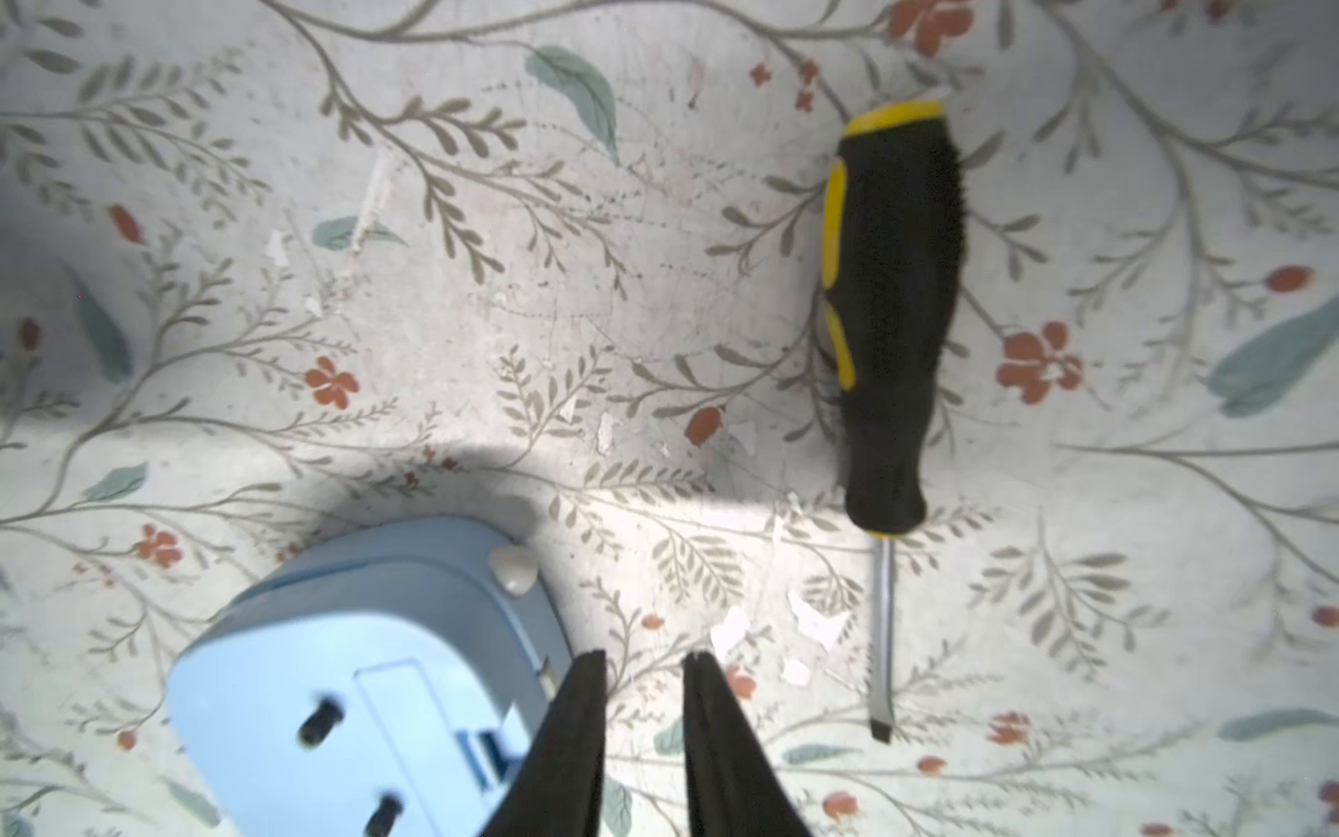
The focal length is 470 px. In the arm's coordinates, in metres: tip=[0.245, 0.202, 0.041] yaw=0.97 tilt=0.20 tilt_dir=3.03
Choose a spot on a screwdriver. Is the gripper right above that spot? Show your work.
Screwdriver: at (895, 181)
Going straight down, the gripper lands at: (666, 547)
Error right in the picture ~ 0.041 m
Error up in the picture ~ 0.089 m
Picture right, in the arm's axes = (cos(yaw), sin(yaw)) = (cos(0.97), sin(0.97)) = (0.565, 0.825)
Picture up, in the arm's axes = (-sin(yaw), cos(yaw)) = (-0.825, 0.565)
Move = error right * picture right + error up * picture up = 0.041 * (0.565, 0.825) + 0.089 * (-0.825, 0.565) = (-0.050, 0.084) m
New position = tip + move = (0.245, 0.202) + (-0.050, 0.084) = (0.195, 0.286) m
Length of the move = sqrt((-0.050)**2 + 0.084**2) = 0.098 m
Lined up (within 0.02 m)? 0.098 >= 0.02, so no
